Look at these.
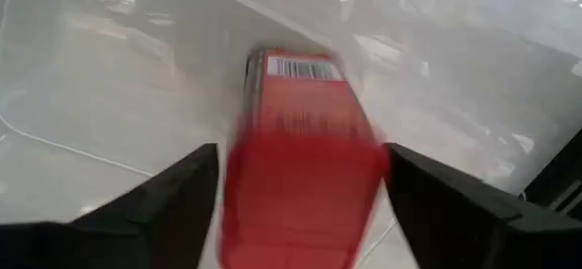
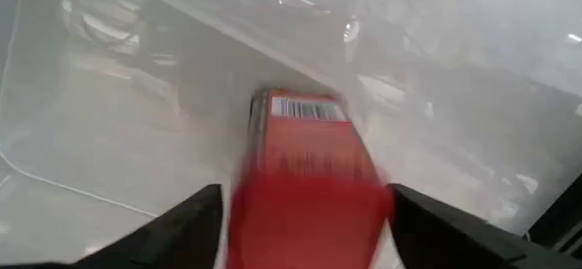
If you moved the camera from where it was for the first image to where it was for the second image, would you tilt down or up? Up
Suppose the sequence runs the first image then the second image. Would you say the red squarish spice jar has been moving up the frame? No
